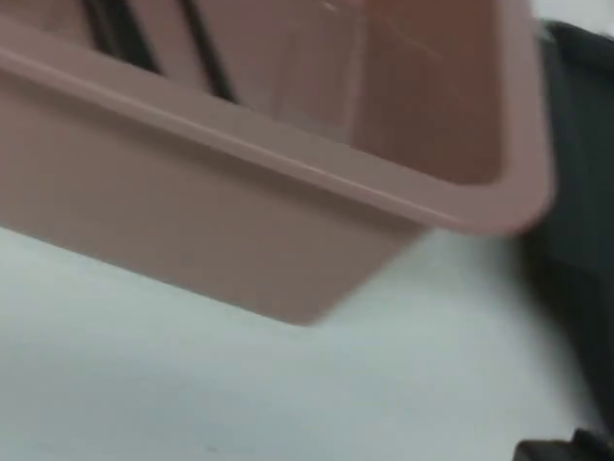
Input: ok so point <324, 382> and point <35, 75>, which one is further away from the camera in this shot
Output: Point <324, 382>.
Input: What distance separates point <156, 336> from the camera?
Output: 26.3 cm.
Input: Can you measure point <324, 133> to point <406, 155>?
Output: 7.3 cm.
Input: Estimate depth: point <538, 241>.
Output: 33.0 cm.
Input: Give me the range from the camera to point <406, 155>.
Output: 31.1 cm.
Input: Is distance camera to point <49, 165> smaller than 10 cm? (yes/no)
Output: No.
Input: Looking at this photo, what's the depth of point <324, 133>?
Output: 37.7 cm.
